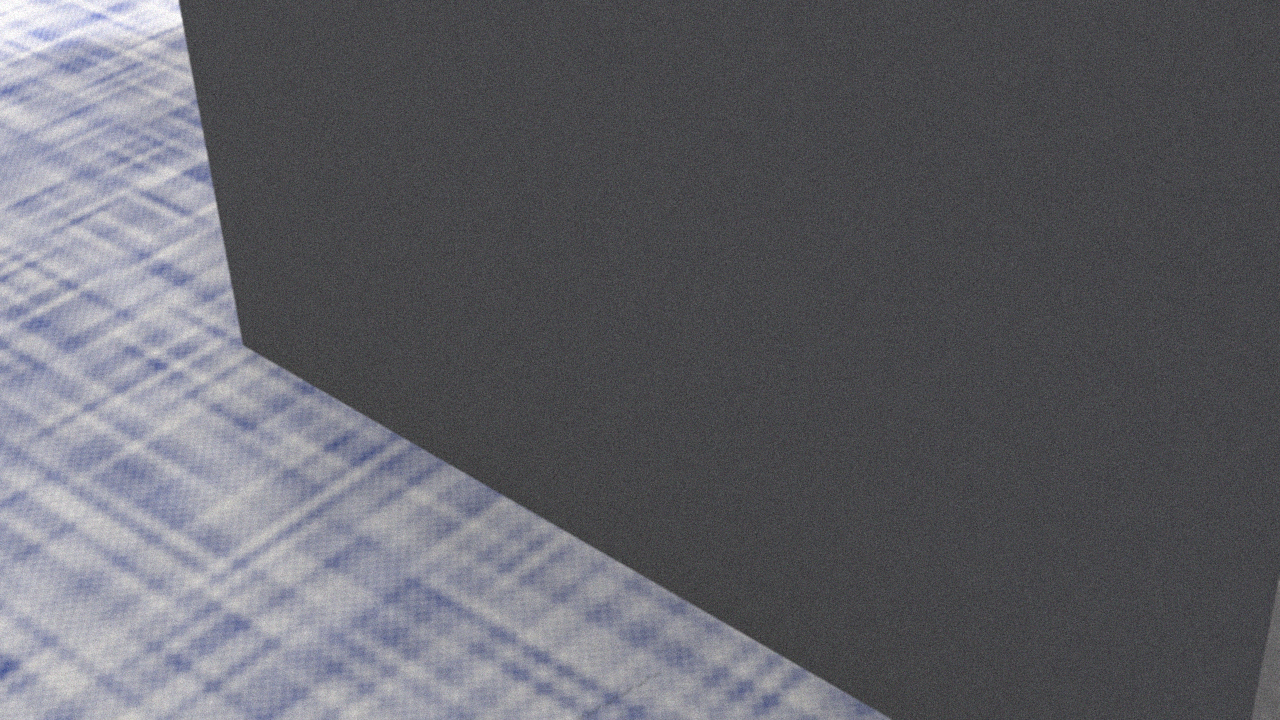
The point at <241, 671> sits 37 cm from the camera.
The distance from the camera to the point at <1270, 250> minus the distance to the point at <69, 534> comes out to -16 cm.
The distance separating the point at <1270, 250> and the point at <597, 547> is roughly 18 cm.
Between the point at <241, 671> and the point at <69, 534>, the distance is 6 cm.
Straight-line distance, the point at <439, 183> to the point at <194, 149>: 20 cm.
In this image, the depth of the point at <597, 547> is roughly 40 cm.
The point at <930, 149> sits 29 cm from the camera.
